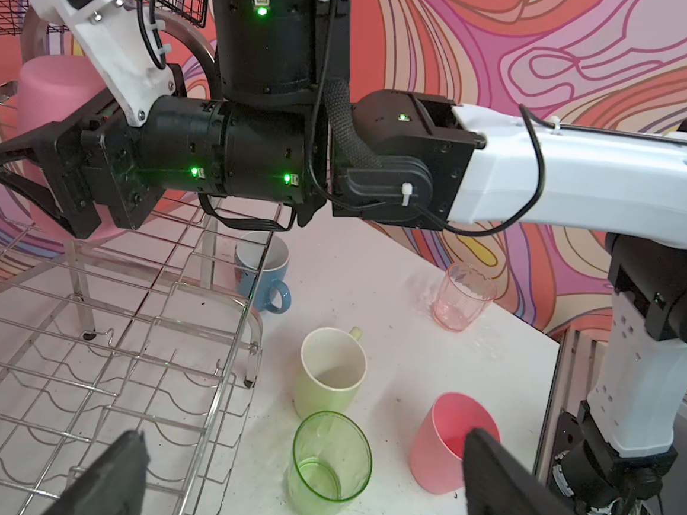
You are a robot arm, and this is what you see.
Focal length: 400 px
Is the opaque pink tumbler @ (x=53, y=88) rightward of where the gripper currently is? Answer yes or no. no
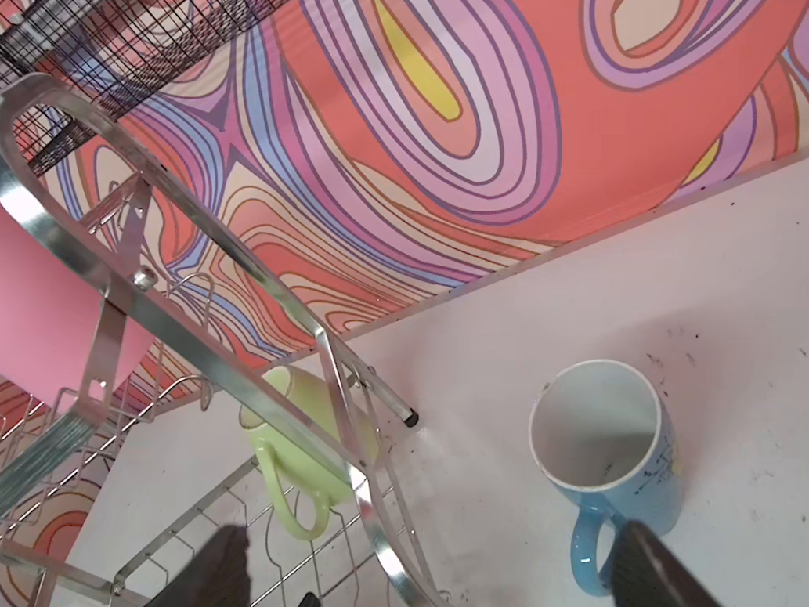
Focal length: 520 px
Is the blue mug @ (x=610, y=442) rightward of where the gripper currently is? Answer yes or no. yes
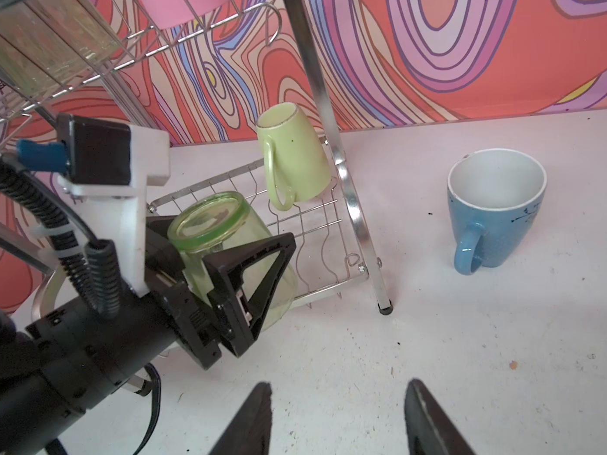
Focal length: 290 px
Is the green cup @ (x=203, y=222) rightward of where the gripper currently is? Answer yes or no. no
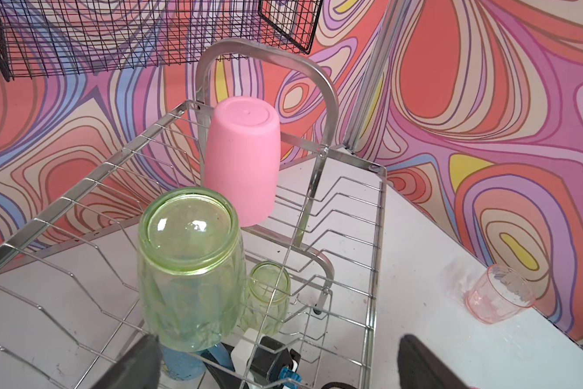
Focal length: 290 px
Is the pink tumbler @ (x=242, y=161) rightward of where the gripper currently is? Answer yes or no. no
